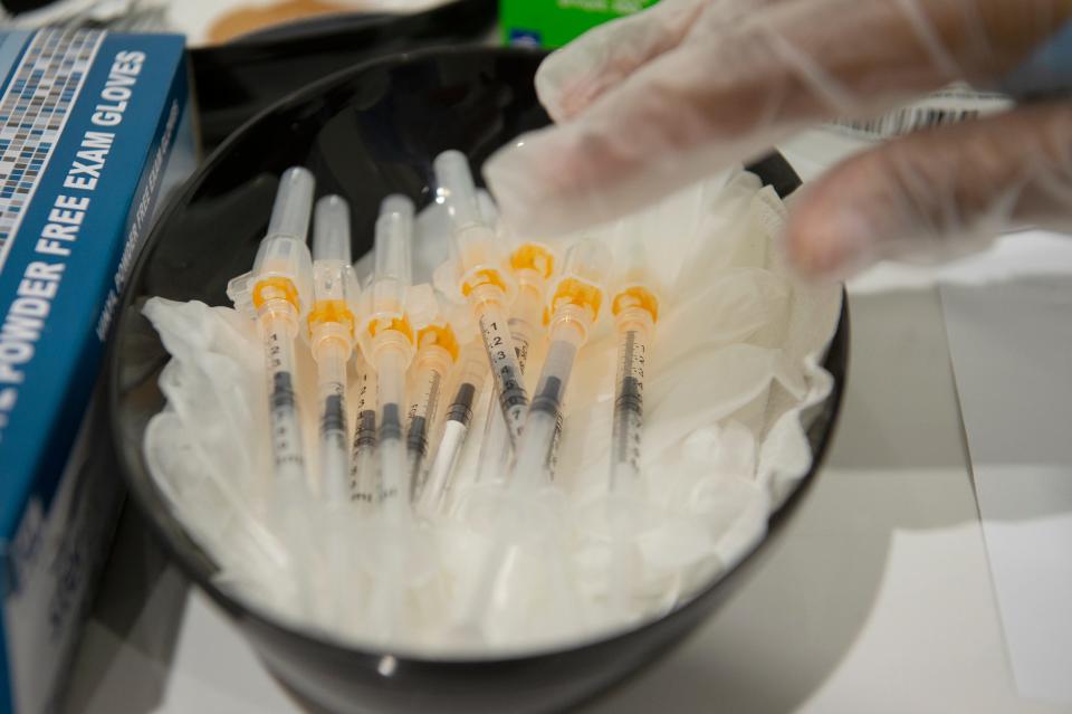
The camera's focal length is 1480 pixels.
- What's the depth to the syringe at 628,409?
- 35.3 centimeters or so.
